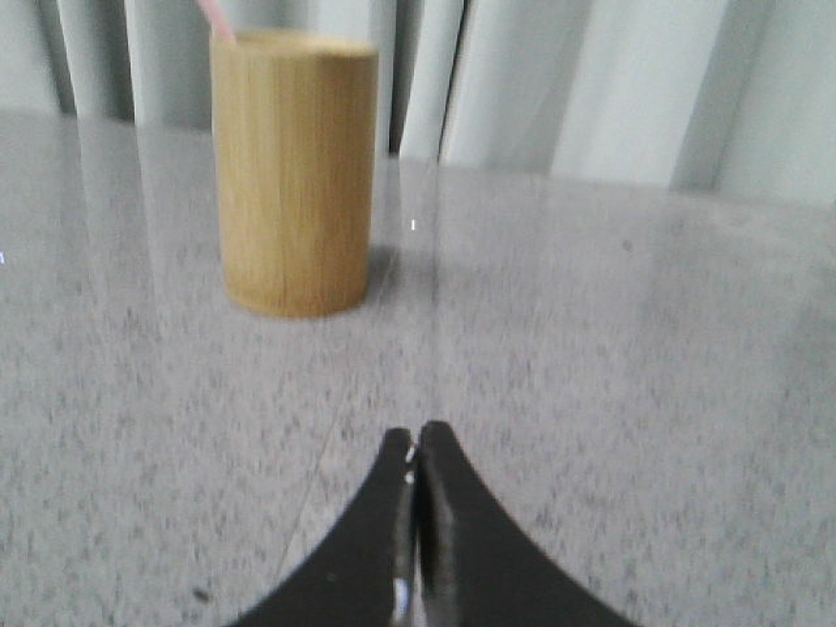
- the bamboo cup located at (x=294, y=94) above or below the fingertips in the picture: Above.
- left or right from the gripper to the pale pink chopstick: Left.
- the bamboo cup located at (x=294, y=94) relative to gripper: Left: 6 centimetres, up: 6 centimetres, forward: 20 centimetres.
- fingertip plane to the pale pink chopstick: 23 centimetres.
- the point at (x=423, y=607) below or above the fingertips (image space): Below.
